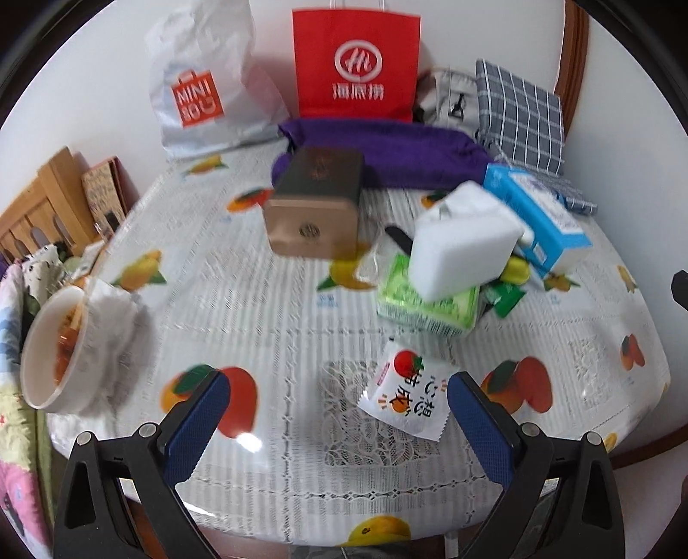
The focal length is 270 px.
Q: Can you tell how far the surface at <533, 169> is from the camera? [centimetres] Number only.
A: 39.9
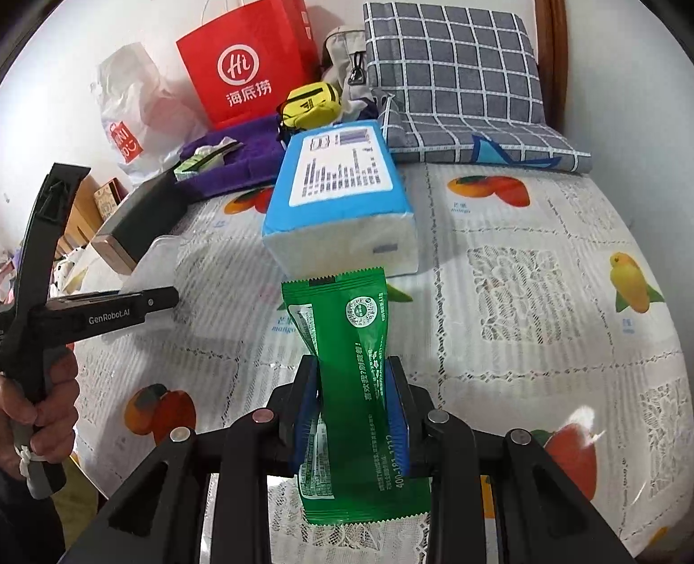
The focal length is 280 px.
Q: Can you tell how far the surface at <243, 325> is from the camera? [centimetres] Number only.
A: 18.2
